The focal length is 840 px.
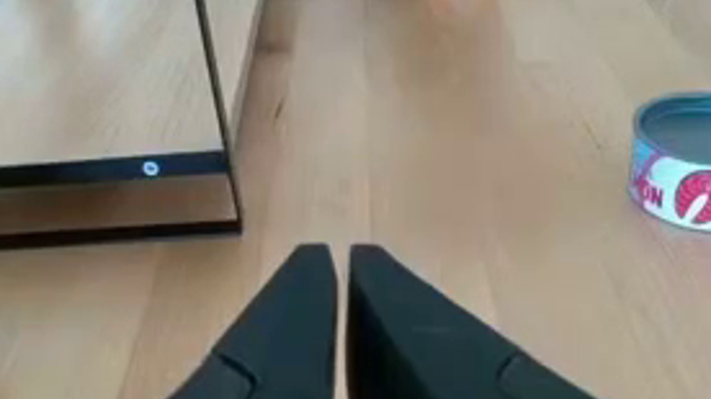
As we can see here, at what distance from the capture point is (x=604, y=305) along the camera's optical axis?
334mm

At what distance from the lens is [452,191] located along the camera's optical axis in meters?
0.407

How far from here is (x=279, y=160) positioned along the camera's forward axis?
442 mm

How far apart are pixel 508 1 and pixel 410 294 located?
541mm

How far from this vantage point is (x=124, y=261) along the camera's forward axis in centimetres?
37.8

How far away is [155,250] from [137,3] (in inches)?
8.72

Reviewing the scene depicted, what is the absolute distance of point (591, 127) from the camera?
445 millimetres

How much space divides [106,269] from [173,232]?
1.42 inches

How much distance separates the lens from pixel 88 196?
0.420 m

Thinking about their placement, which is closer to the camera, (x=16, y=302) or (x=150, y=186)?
(x=16, y=302)

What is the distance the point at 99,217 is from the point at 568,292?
221 millimetres

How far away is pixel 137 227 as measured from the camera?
1.303ft

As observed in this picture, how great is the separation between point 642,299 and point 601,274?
0.066 feet

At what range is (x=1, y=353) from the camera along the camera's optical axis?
1.093ft

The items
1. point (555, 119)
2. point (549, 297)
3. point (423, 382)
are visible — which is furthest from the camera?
point (555, 119)

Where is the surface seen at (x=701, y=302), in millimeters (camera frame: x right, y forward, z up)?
(129, 332, -38)

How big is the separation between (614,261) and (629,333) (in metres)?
0.042

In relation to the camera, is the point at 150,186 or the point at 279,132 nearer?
the point at 150,186

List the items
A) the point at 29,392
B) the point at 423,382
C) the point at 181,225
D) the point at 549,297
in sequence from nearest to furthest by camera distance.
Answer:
1. the point at 423,382
2. the point at 29,392
3. the point at 549,297
4. the point at 181,225

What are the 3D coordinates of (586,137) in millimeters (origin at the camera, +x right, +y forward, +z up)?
(115, 438, 32)

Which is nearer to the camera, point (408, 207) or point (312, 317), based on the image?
point (312, 317)

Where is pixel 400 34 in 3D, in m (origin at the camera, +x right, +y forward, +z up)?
(0.029, 0.567, 0.112)

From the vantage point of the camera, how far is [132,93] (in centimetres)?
42.0
